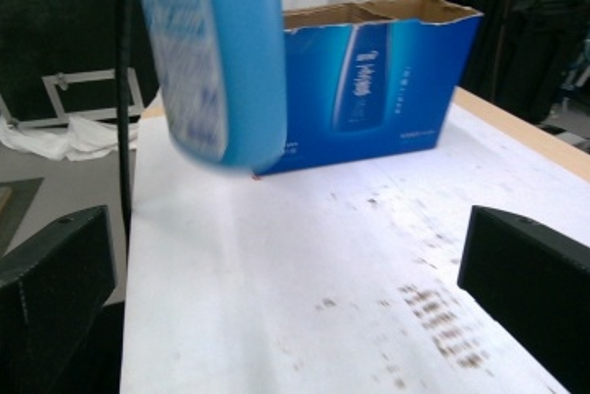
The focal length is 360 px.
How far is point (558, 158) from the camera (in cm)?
43.8
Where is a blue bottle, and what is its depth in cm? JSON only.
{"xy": [217, 36], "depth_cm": 14.4}
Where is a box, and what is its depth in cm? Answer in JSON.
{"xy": [377, 53], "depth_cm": 36.8}
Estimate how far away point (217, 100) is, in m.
0.157
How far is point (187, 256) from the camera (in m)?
0.336
